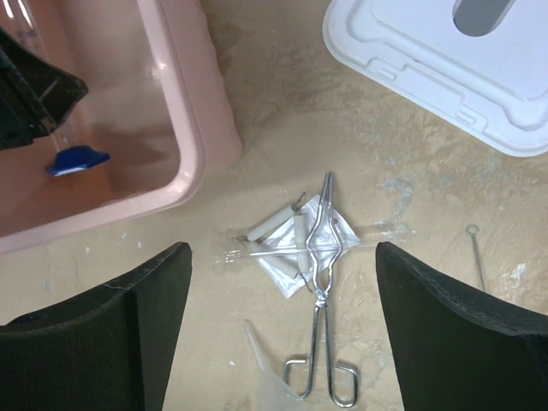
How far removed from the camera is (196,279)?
401mm

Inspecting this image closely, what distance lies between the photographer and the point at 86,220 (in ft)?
0.82

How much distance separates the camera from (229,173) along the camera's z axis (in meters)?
0.37

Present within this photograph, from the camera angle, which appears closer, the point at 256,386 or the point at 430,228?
the point at 430,228

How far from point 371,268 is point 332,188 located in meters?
0.08

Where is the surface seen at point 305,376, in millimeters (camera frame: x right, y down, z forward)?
(33, 178, 381)

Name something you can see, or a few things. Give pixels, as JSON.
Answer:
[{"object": "pink bin", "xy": [211, 103]}, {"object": "small clear bag", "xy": [275, 273]}]

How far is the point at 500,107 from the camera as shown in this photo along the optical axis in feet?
0.94

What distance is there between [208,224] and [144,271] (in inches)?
11.00

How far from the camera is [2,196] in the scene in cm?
32.1

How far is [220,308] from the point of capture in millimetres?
398

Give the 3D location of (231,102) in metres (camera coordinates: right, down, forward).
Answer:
(-0.041, -0.099, 0.362)

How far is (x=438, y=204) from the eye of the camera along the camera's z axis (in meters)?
0.32

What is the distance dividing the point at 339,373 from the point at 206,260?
0.586 ft

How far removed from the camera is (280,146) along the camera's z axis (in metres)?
0.35

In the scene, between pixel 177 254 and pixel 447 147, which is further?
pixel 447 147

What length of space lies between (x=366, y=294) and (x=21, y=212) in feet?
1.05

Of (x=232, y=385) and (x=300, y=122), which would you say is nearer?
(x=300, y=122)
